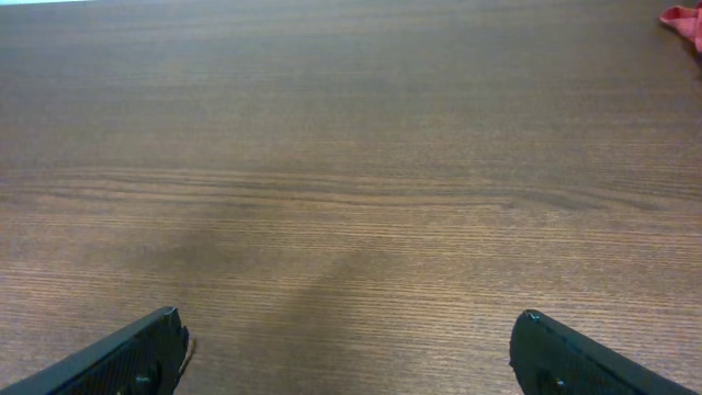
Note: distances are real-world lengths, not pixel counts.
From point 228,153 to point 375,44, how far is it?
0.22m

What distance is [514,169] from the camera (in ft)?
0.92

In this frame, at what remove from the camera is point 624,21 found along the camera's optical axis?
0.41 metres

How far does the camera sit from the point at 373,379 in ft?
0.63

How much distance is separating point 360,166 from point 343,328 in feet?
0.44

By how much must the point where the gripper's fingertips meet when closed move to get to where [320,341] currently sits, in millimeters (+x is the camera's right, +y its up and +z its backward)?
(-16, -50, -113)

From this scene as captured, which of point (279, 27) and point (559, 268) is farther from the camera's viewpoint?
point (279, 27)

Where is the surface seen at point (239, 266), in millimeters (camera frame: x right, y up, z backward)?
(-75, -48, -245)

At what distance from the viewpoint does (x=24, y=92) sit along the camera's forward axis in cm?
41.8

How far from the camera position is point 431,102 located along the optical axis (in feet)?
1.12

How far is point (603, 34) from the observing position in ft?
1.30

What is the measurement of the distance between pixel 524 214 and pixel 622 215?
0.214ft

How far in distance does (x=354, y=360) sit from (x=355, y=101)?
9.50 inches

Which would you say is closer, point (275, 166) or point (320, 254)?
point (320, 254)

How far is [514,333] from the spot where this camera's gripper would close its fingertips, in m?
0.04

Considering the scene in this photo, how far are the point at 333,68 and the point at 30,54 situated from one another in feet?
1.41

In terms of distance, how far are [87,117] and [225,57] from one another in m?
0.16

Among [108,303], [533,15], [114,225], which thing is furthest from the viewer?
[533,15]

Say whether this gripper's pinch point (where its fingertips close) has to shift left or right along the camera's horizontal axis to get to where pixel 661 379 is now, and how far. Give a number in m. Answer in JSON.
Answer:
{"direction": "right", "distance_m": 0.054}

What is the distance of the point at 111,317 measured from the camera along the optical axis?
228mm

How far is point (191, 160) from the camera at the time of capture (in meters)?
0.32

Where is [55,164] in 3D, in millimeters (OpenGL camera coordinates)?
(-274, 30, -330)

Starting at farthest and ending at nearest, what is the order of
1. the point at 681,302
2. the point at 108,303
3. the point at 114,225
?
the point at 114,225 → the point at 108,303 → the point at 681,302

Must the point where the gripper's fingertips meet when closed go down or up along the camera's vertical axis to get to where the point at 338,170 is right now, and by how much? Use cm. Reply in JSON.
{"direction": "up", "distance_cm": 5.6}

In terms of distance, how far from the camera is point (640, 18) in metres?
0.41

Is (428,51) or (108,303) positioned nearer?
(108,303)

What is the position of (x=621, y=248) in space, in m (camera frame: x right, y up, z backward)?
(0.178, -0.034, -0.229)
